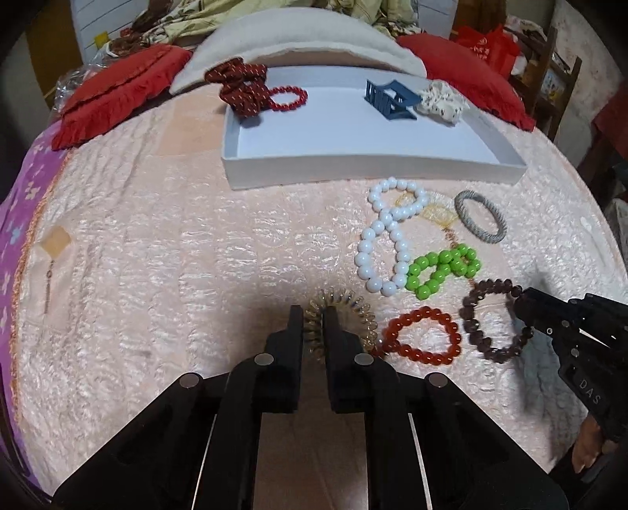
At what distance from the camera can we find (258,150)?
8.13 inches

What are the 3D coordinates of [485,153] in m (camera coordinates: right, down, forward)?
(0.232, -0.137, 0.239)

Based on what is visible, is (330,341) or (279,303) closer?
(330,341)

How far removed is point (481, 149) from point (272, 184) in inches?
11.12

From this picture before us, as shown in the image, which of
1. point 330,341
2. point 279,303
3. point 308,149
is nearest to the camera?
point 330,341

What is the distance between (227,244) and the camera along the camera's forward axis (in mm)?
159

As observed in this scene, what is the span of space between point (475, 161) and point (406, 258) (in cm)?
13.0

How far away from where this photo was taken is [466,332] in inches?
5.31

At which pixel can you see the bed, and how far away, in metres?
(156, 255), 0.152 metres

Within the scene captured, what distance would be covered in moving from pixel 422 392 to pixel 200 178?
0.215 metres

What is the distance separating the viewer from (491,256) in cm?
16.5

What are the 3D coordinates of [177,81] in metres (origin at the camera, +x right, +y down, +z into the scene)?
(-0.211, -0.277, 0.264)

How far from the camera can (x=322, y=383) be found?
12.1cm

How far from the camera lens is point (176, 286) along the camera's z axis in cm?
14.3

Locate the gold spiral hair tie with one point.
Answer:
[355,314]

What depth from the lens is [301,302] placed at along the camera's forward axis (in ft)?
0.468

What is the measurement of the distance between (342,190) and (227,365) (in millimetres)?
150

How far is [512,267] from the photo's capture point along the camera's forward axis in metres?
0.161

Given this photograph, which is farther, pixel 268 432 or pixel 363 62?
pixel 363 62
